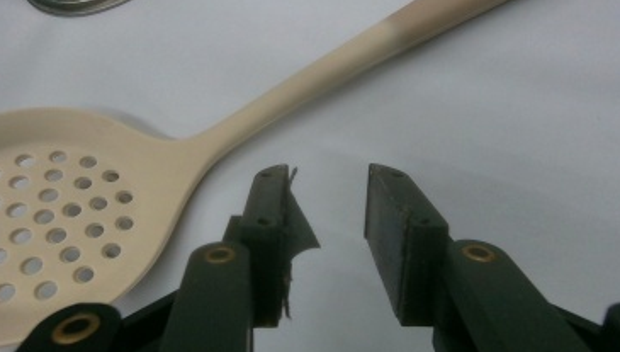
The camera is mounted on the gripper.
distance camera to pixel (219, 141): 16.1 cm
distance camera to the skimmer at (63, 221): 15.0 cm
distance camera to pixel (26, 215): 14.7 cm
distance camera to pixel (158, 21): 21.1 cm
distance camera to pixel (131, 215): 15.9 cm
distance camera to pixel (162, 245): 14.9 cm
